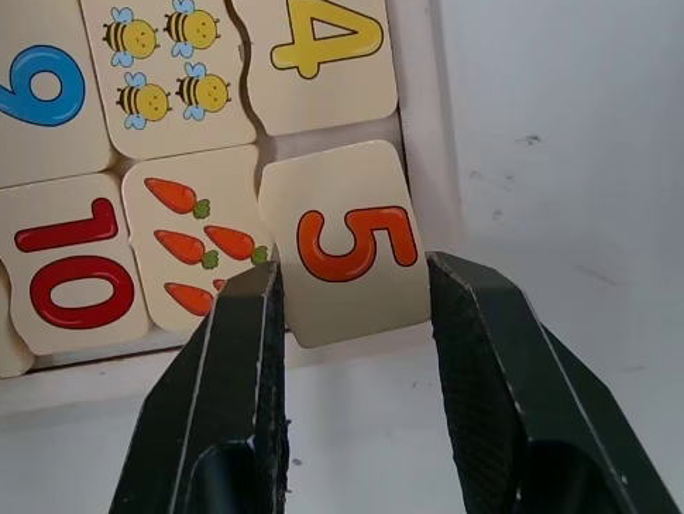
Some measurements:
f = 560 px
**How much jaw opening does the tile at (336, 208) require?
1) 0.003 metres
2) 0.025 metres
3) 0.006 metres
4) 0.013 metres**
2

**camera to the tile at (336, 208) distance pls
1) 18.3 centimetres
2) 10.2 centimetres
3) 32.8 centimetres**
2

